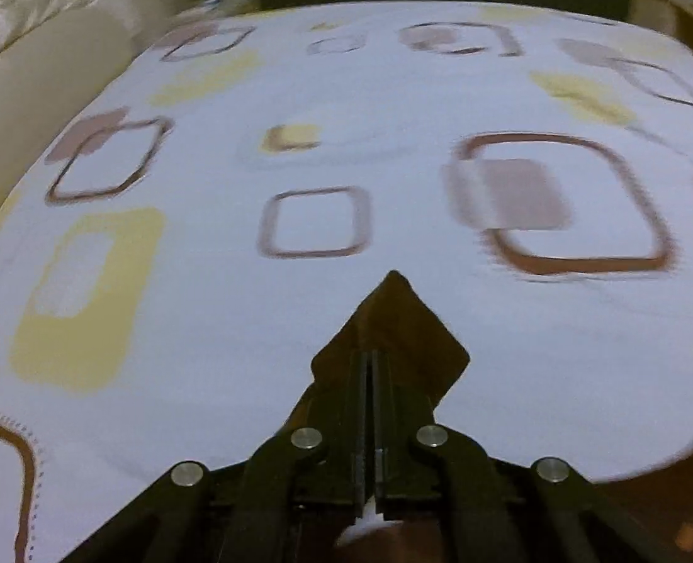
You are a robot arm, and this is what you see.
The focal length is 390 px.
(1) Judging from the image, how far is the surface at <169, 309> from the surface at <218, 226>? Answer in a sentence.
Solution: A straight line from the surface at <169, 309> to the surface at <218, 226> would be 105 millimeters long.
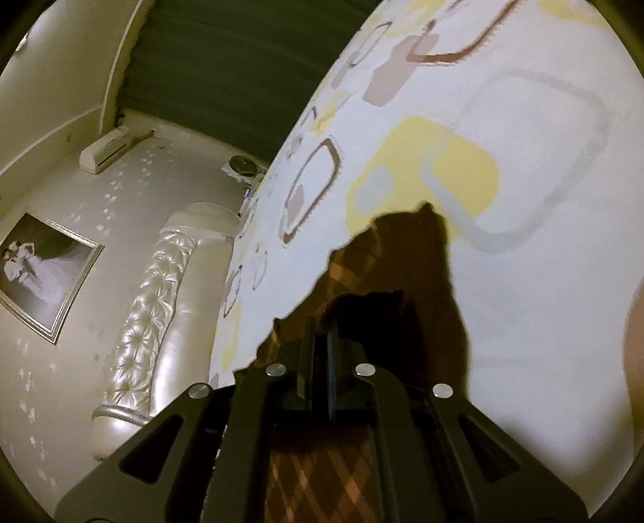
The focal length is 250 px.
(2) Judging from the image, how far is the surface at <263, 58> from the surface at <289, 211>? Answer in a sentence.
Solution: A straight line from the surface at <263, 58> to the surface at <289, 211> would be 2309 millimeters long.
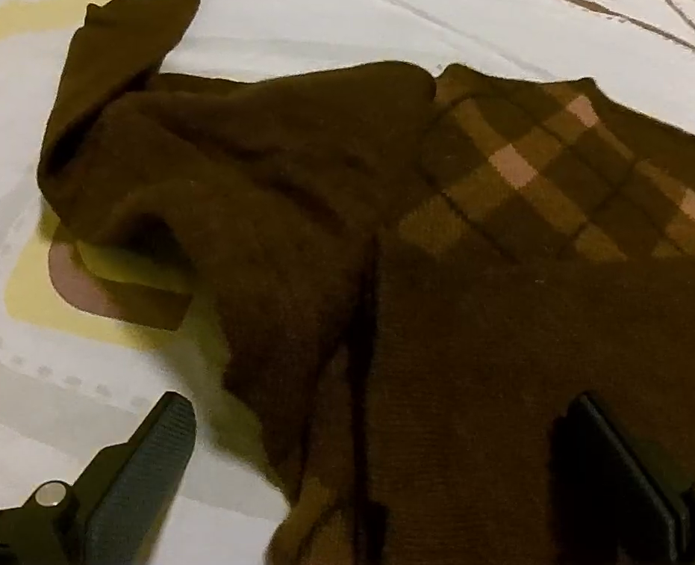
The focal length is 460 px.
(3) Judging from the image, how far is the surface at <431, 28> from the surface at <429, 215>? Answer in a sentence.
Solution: A straight line from the surface at <431, 28> to the surface at <429, 215> would be 167 millimeters long.
